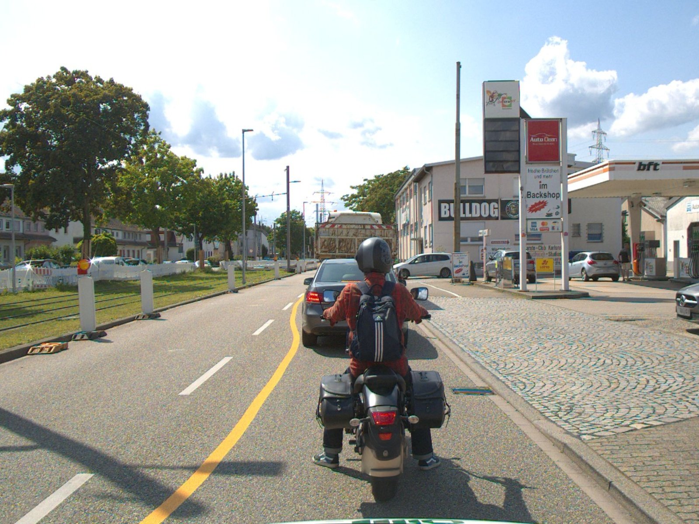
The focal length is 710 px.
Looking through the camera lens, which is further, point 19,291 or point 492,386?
point 19,291

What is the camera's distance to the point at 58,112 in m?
38.2

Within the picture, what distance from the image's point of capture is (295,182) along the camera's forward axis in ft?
229

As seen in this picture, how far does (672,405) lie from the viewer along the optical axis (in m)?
6.91

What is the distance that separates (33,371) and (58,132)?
113ft

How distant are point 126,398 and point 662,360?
22.7 ft

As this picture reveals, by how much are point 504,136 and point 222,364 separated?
1799 cm

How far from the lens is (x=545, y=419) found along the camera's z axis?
22.4ft

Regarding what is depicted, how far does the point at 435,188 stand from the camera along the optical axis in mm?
49538

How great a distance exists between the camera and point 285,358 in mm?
10937

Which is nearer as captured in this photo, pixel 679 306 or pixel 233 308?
pixel 679 306

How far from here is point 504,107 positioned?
25.3 m

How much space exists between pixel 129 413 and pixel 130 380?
94.1 inches

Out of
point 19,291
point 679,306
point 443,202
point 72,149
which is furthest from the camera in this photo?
point 443,202

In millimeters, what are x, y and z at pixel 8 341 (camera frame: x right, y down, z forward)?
(-6146, 1364, 12913)

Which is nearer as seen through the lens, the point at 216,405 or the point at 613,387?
the point at 216,405

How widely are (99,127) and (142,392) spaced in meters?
35.7

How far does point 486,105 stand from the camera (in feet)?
82.9

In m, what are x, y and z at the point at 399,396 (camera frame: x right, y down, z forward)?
(0.31, 0.80, 4.42)

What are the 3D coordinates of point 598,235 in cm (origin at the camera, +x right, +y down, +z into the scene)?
(2117, -217, 5940)

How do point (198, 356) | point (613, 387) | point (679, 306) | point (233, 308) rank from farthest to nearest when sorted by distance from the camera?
point (233, 308) → point (679, 306) → point (198, 356) → point (613, 387)

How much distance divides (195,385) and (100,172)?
120 feet

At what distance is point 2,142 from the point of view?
4017 centimetres
